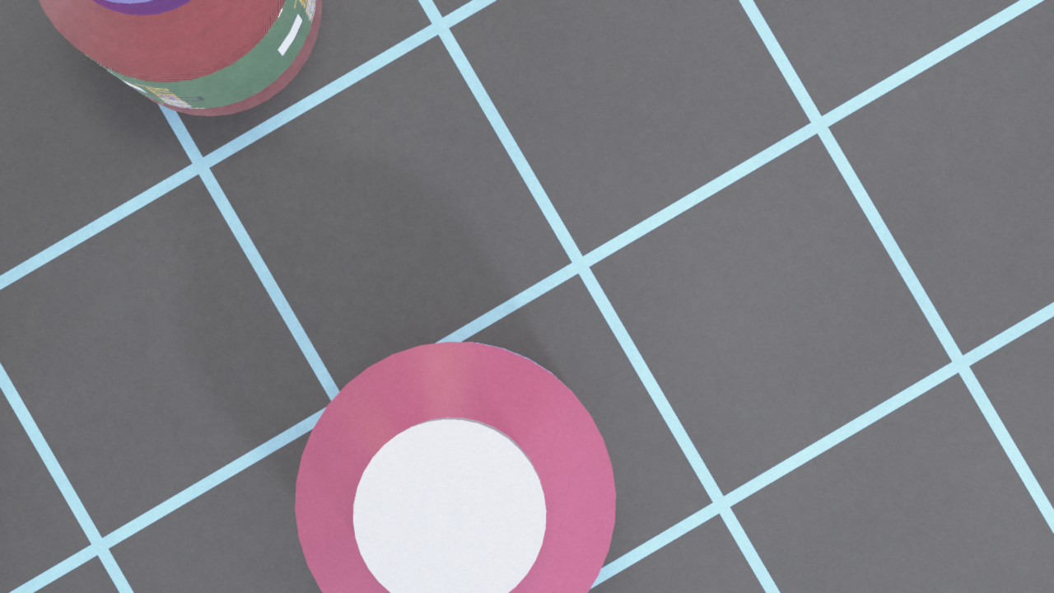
The actual distance between the bottle at pixel x=455, y=479 and the surface at x=445, y=563 is close to 0.013 m.
The bottle at pixel x=455, y=479 has a depth from the camera of 0.358 m.
The surface at x=654, y=224 lies at roughly 0.471 m from the camera.
The camera is separated from the surface at x=72, y=49 by 0.471 m.
Seen from the camera, the surface at x=239, y=16 lies at a depth of 0.398 m.
Of the surface at x=445, y=563 and the surface at x=790, y=232, the one in front from the camera's view is the surface at x=445, y=563.
From the lens, the surface at x=517, y=585 is about 0.375 m away.
The camera is separated from the surface at x=228, y=29 by 0.398 m.
